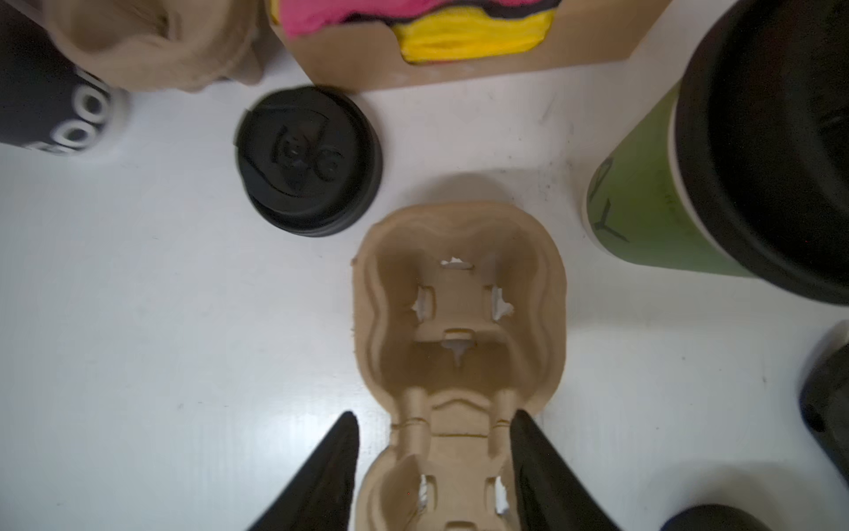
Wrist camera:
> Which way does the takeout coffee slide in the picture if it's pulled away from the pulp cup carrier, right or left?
right
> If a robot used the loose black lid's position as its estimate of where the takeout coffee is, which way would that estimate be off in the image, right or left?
left
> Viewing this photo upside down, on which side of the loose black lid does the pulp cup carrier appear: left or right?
left
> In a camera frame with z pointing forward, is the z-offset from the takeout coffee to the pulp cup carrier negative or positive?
positive
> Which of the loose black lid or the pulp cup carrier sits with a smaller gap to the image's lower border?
the pulp cup carrier
